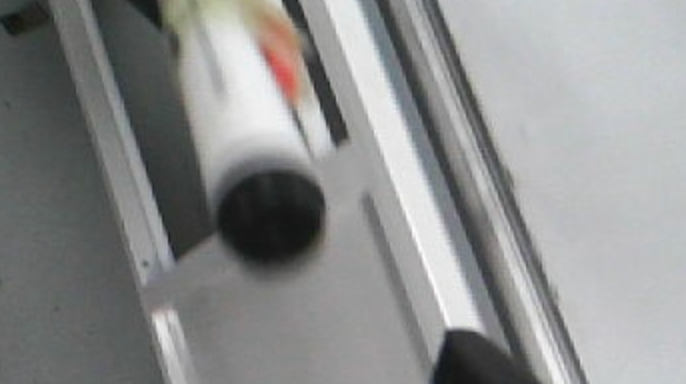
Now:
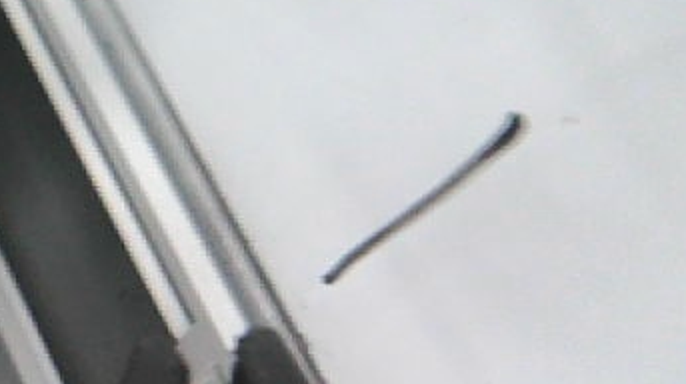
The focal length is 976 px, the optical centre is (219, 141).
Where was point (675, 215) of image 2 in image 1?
out of view
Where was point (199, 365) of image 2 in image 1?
[336, 185]
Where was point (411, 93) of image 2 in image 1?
out of view
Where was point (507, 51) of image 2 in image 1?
out of view
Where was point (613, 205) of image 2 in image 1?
out of view
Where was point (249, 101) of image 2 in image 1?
out of view
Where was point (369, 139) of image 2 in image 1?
out of view
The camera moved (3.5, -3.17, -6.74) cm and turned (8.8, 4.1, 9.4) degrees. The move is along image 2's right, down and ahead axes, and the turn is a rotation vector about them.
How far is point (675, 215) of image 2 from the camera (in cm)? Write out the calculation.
Match in image 1: out of view, so can't triangulate
Depth by eye ≈ 20.8 cm
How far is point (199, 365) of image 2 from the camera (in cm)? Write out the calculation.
Match in image 1: (336, 185)
Lens distortion: small
With the camera's turn undone = (336, 185) rotated by (-8.8, -4.1, -9.4) degrees = (285, 322)
Disparity in x = 285 - 199 = 86 px
Pixels from centre = 285 - 219 = 66 px
Depth = (focal length · move right - pixels from centre · move ahead) / disparity = (976 · 3.5 - 66 · (-6.74)) / 86 = (3416 - (-444.84)) / 86 = 3860.84 / 86 = 44.9 cm
